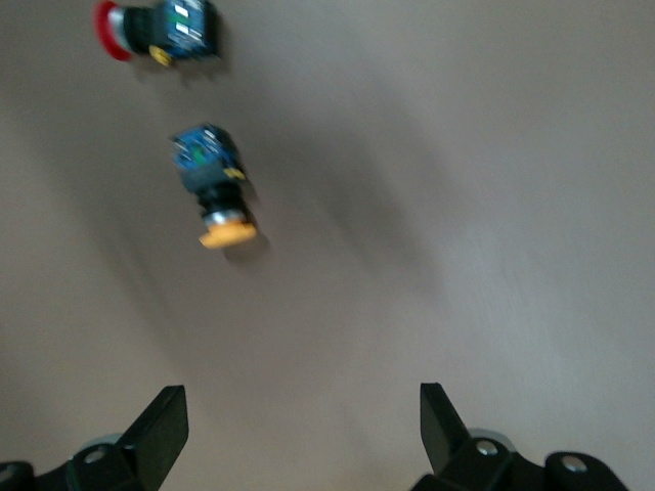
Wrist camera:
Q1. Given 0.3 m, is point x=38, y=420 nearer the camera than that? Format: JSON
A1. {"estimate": false}

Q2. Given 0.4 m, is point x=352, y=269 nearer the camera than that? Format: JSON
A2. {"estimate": true}

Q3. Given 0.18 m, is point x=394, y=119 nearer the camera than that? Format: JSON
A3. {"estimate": false}

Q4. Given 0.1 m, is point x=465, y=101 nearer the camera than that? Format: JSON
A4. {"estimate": false}

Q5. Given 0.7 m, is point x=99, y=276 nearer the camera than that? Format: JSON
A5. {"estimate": true}

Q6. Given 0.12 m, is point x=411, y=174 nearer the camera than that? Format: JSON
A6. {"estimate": false}

